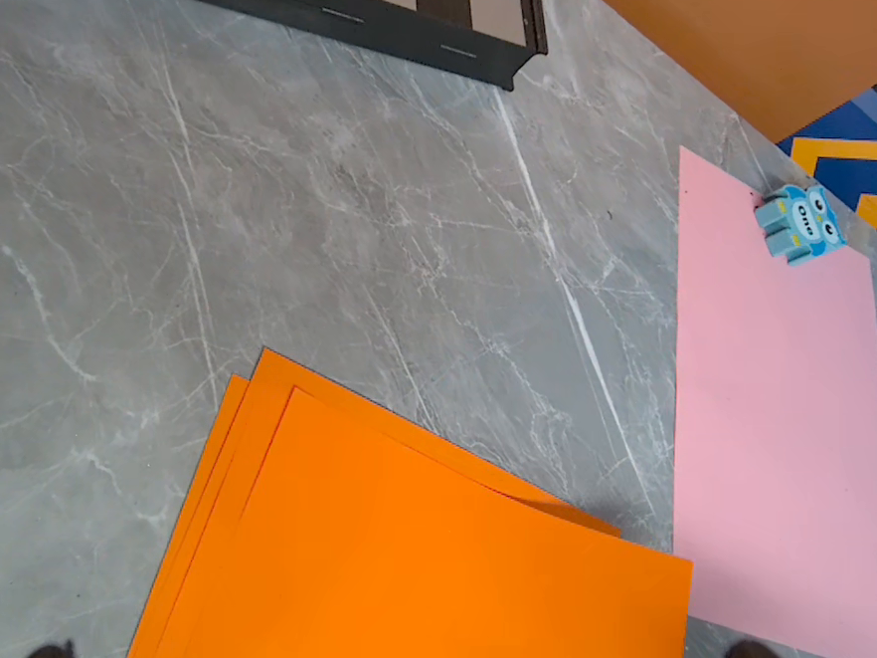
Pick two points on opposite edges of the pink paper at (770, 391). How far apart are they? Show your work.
True size ≈ 29.3 cm
Endpoints: (747, 187), (801, 649)
Size in the image = √((801 − 747)² + (649 − 187)²) = 465 px
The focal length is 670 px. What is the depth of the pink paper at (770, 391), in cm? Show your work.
Distance = focal length × true size ÷ size in the image = 670 × 29.3 ÷ 465 = 42.2 cm
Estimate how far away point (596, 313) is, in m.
0.399
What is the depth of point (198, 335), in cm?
29.3
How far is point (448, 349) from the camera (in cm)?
34.7
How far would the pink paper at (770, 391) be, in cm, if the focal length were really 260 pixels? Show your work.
Distance = focal length × true size ÷ size in the image = 260 × 29.3 ÷ 465 = 16.4 cm
